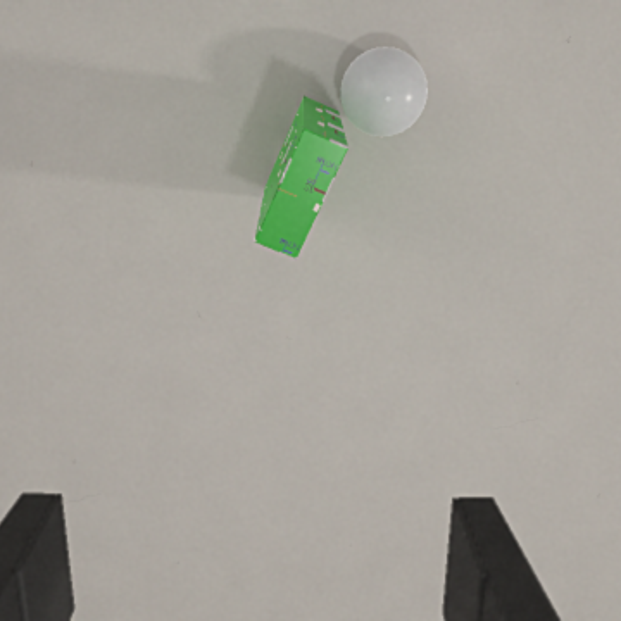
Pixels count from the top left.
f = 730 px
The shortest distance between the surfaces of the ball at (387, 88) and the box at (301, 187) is 4 millimetres.
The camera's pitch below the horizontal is 66°.
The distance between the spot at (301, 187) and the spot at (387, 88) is 99 millimetres.
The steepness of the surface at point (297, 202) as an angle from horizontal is 0°.
